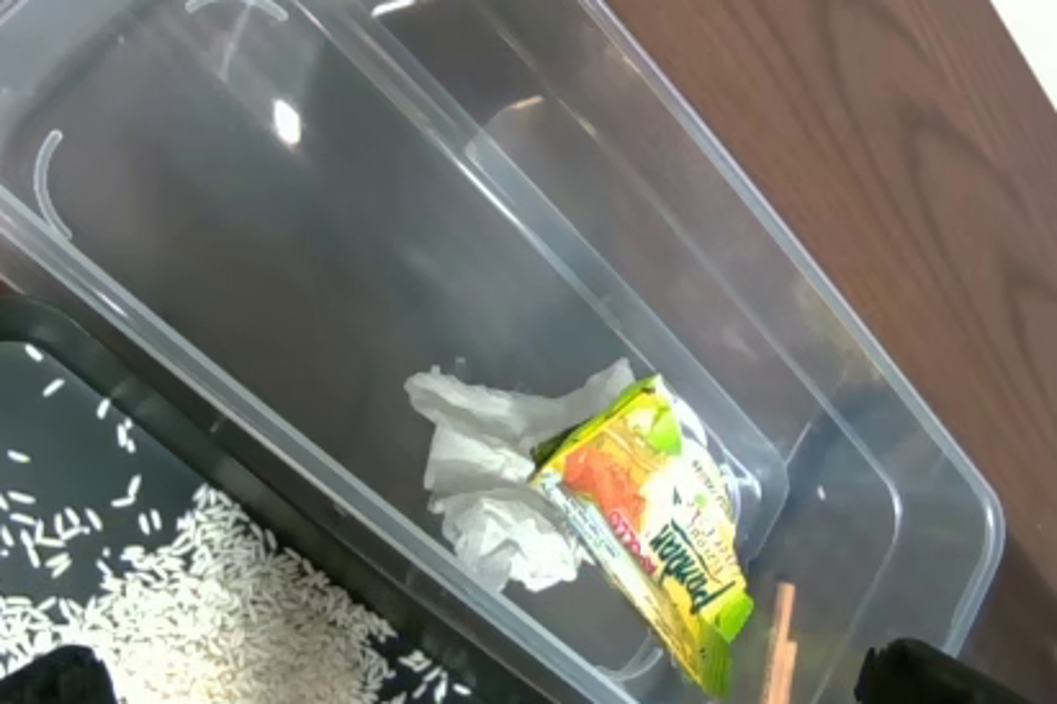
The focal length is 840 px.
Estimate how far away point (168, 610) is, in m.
0.255
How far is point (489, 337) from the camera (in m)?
0.303
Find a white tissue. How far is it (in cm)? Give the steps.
Location: (513, 545)
Edge pixels: (521, 394), (532, 589)
Apparent size = sqrt((532 - 521)^2 + (589 - 394)^2) = 195 px
True size: about 6.5 cm
Distance = focal length * true size / apparent size = 840 * 6.5 / 195 = 28.0 cm
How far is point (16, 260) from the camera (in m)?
0.238
